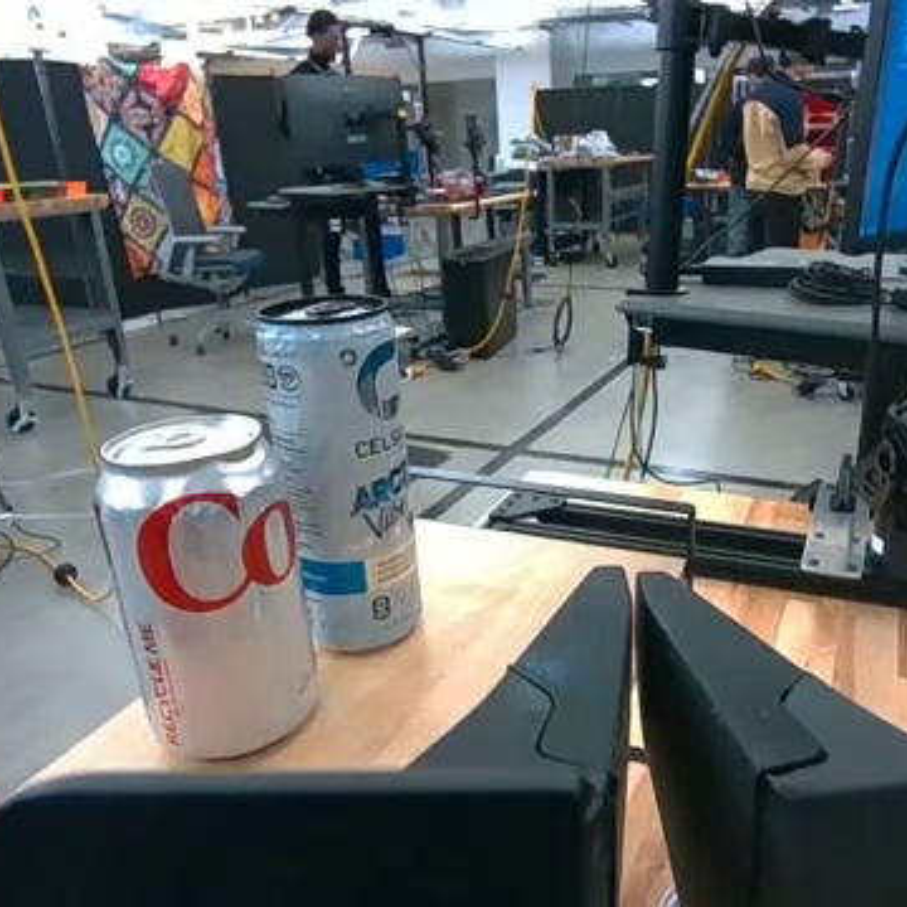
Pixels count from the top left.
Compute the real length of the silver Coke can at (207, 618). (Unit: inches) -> roughly 5.0 in
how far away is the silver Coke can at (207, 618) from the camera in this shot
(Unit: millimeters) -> roughly 280 mm
